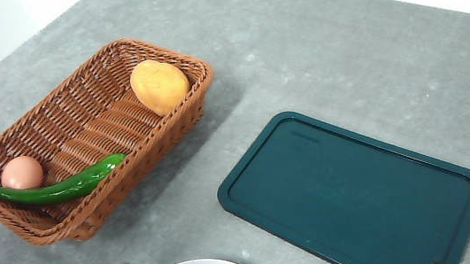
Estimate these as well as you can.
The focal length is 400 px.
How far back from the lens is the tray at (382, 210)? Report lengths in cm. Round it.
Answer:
43 centimetres
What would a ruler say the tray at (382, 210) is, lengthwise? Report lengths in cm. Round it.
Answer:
27 centimetres
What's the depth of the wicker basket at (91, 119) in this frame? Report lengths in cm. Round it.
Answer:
57 centimetres
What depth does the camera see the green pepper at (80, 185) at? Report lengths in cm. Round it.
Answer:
47 centimetres
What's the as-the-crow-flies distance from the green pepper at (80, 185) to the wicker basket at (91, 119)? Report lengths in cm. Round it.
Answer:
14 centimetres
